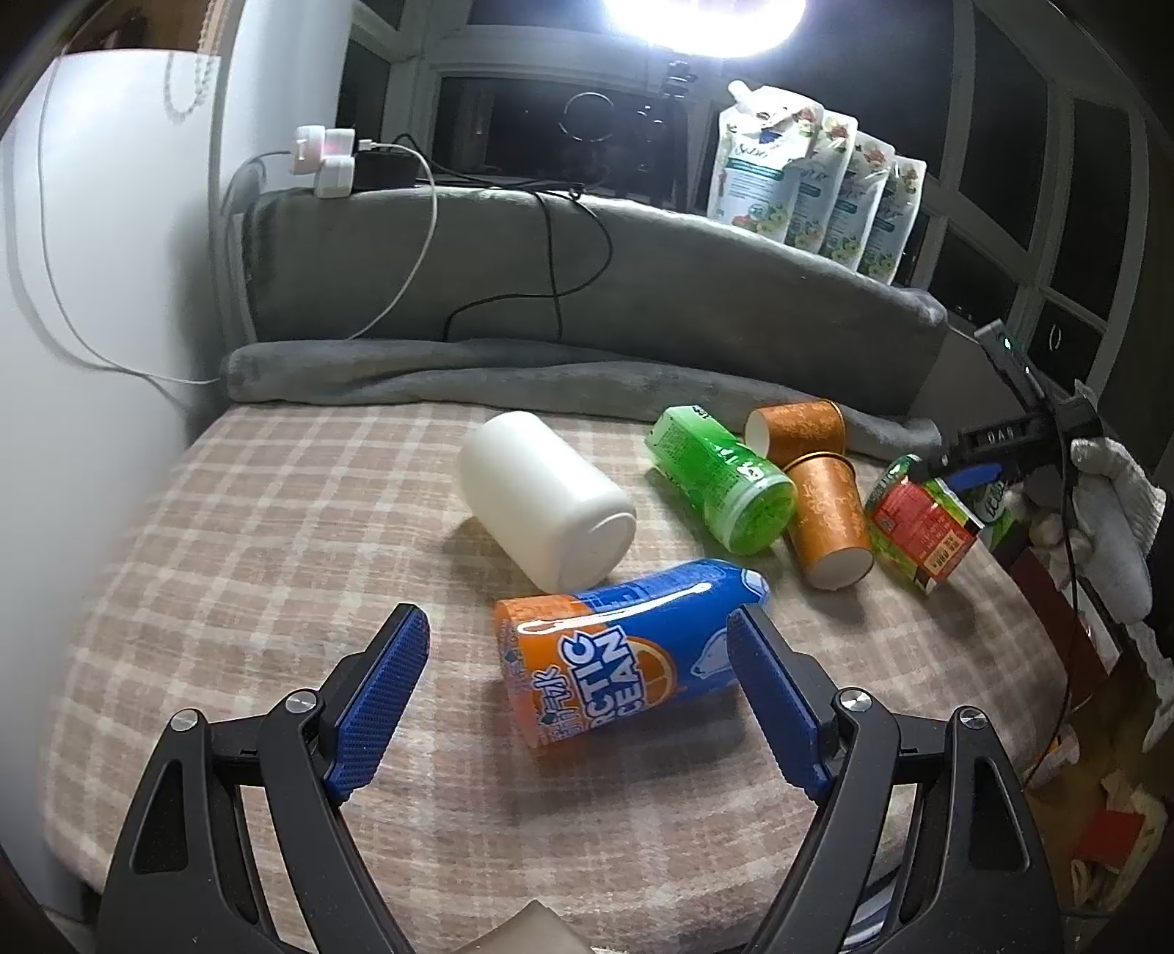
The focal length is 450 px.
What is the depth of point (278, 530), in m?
0.255
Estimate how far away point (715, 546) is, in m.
0.315
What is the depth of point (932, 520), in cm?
27.0
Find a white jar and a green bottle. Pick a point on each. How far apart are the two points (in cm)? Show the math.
White jar: pixel (564, 521), depth ≈ 22.1 cm
Green bottle: pixel (743, 498), depth ≈ 27.4 cm
Difference in the image plane ≈ 11.2 cm
Depth difference = 27.4 − 22.1 = 5.3 cm
Distance = √(difference in the image plane² + depth difference²) = √(11.2² + 5.3²) = 12.4 cm
